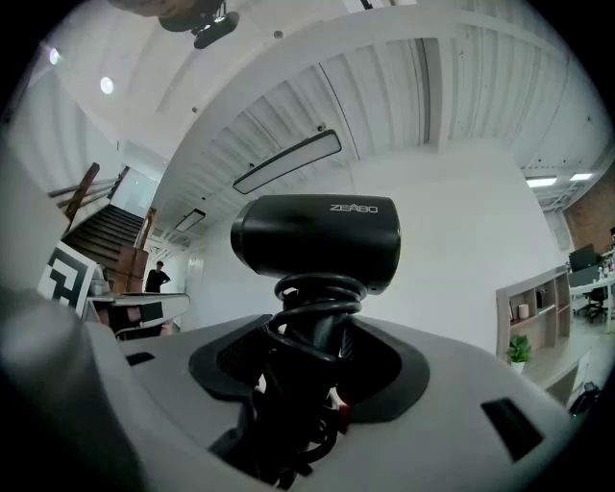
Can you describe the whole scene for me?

A wide fisheye view shows a black cylindrical device on a cable-wrapped mount, rising from a grey surface in a bright room with white walls and a ribbed white ceiling. On the left there are stairs, a black-and-white square marker and a person in dark clothes standing in the background. On the right are a shelf unit, a green potted plant and what looks like an office area with a desk and chair.

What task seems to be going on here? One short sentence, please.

No clear task is under way; the camera just looks out over a room with nothing being handled.

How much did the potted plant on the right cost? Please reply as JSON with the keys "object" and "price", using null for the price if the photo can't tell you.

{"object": "potted plant", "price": null}

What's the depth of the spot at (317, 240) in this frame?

Maybe 0.10 m.

